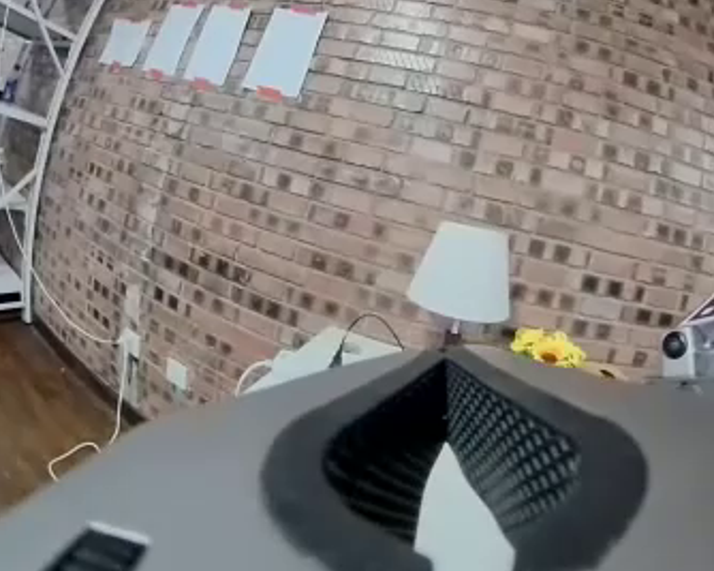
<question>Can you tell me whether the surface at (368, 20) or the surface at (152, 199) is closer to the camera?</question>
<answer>The surface at (368, 20)</answer>
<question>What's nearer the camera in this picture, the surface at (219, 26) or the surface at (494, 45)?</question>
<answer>The surface at (494, 45)</answer>
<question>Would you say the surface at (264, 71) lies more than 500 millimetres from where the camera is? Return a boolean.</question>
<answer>True</answer>
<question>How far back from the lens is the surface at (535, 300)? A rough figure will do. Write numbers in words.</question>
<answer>Seven hundred fifty-seven millimetres</answer>
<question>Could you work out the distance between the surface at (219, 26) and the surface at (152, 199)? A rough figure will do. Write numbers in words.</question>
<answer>Six hundred thirty-eight millimetres</answer>
